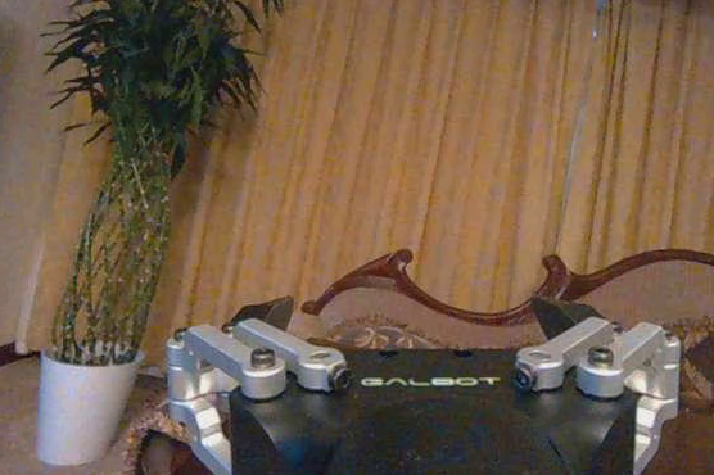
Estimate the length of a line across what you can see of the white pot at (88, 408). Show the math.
Real size: about 33.6 cm
Opposite edges: (86, 462), (91, 367)
Size in pixels = sqrt((91 - 86)^2 + (462 - 367)^2) = 95 px
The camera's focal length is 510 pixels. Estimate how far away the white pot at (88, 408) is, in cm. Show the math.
Depth = focal length * real size / size in pixels = 510 * 33.6 / 95 = 180.4 cm
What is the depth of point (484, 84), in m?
2.465
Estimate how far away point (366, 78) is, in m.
2.496
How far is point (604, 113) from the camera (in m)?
2.430
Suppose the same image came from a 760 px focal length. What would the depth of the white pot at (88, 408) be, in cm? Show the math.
Depth = focal length * real size / size in pixels = 760 * 33.6 / 95 = 268.8 cm
